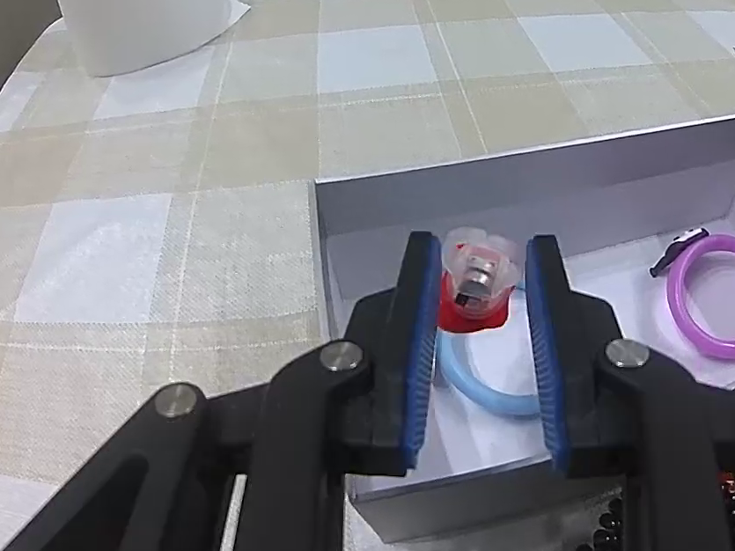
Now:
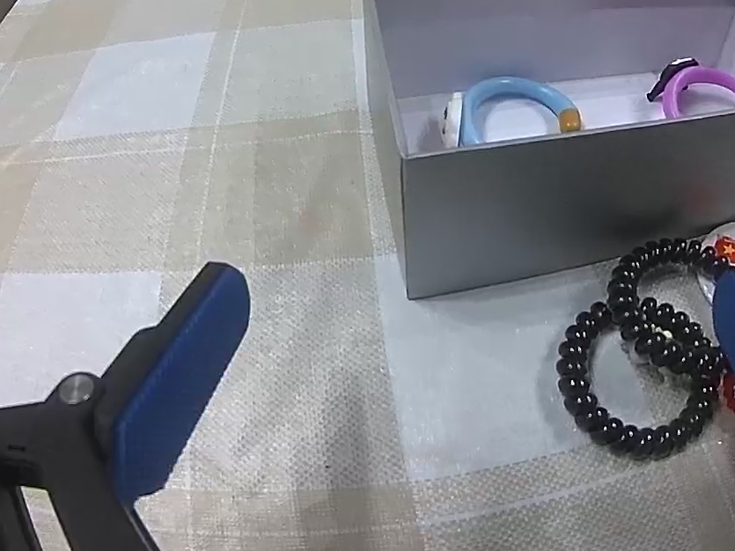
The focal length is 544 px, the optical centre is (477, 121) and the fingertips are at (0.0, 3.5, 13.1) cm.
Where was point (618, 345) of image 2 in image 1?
out of view
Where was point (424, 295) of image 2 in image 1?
[400, 539]
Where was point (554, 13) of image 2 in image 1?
[546, 195]
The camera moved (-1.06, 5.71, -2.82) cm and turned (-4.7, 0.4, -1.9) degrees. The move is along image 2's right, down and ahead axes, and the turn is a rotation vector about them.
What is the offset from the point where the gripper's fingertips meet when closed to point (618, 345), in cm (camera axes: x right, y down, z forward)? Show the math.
Same point in image 1: out of view, so can't triangulate
Depth by eye: about 15.3 cm
Right of the camera: about 4.3 cm
Down from the camera: about 6.9 cm
Offset = (right, down, depth) - fingertips = (4.3, 6.9, 15.3) - (0.0, 3.5, 13.1) = (4.3, 3.4, 2.2) cm
Between the fingers? no
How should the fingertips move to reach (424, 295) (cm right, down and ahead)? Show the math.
Same point in image 1: (400, 539)
Lens distortion: too large to triangulate
Depth by eye: about 16.0 cm
Right of the camera: about -1.6 cm
Down from the camera: about 5.3 cm
Offset = (right, down, depth) - fingertips = (-1.6, 5.3, 16.0) - (0.0, 3.5, 13.1) = (-1.6, 1.8, 2.9) cm
Between the fingers? no
